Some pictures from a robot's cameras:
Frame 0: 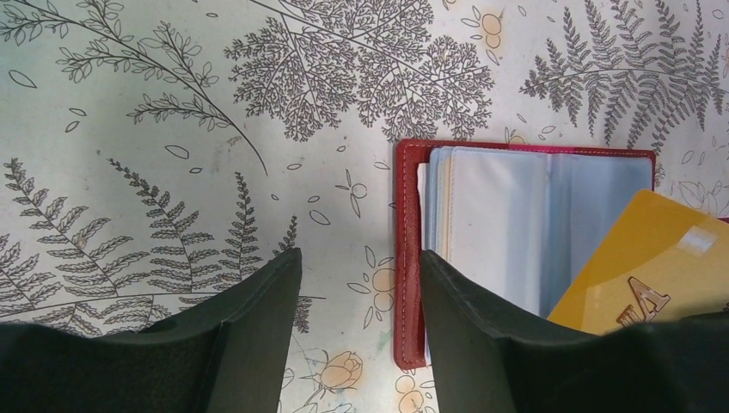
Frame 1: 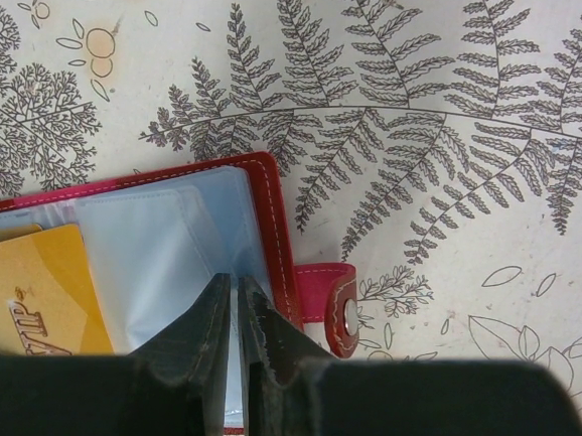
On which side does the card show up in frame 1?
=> Left
